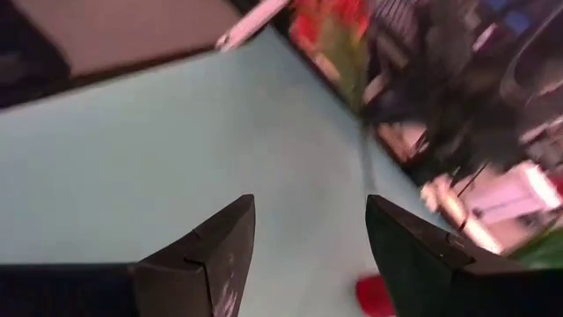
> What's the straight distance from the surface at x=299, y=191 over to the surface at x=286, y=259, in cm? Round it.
approx 9 centimeters
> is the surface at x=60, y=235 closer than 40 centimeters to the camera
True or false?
True.
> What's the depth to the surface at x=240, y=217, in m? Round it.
Roughly 0.08 meters.
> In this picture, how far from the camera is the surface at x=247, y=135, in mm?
That's 358 millimeters.
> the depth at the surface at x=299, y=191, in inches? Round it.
It's roughly 14 inches from the lens.
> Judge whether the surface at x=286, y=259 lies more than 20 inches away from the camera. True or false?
False.
